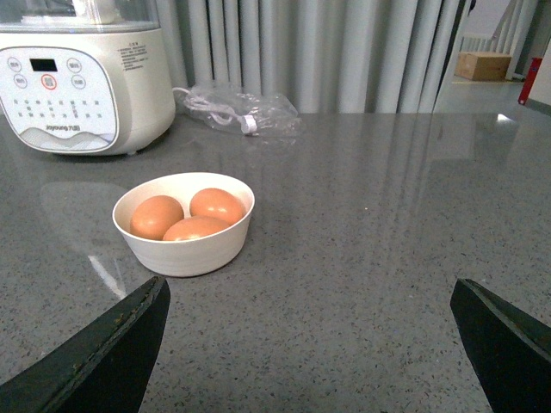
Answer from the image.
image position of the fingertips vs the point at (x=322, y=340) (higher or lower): higher
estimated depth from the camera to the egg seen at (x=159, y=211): 29 centimeters
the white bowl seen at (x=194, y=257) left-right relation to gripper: left
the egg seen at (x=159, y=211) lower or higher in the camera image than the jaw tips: higher
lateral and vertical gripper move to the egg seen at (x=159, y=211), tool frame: left 11 centimeters, then down 8 centimeters
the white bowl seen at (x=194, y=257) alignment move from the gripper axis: left 7 centimeters, then down 9 centimeters
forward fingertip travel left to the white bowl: 13 centimeters
